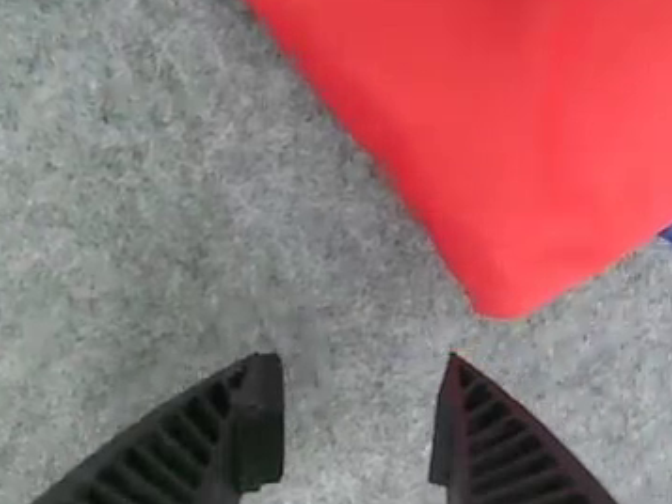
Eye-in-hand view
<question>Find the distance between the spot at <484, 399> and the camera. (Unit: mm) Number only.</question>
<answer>127</answer>
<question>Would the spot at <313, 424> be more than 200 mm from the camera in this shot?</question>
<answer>Yes</answer>
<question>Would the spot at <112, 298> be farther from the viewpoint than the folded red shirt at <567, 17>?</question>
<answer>Yes</answer>
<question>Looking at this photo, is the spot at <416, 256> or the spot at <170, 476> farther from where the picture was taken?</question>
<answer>spot at <416, 256></answer>
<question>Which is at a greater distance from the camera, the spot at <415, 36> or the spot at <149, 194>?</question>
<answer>spot at <149, 194></answer>
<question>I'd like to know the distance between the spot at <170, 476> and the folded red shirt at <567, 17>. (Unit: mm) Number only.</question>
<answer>141</answer>
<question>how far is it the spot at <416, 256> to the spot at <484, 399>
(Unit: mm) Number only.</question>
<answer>115</answer>
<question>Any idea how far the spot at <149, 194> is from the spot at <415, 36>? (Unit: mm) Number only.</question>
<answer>85</answer>
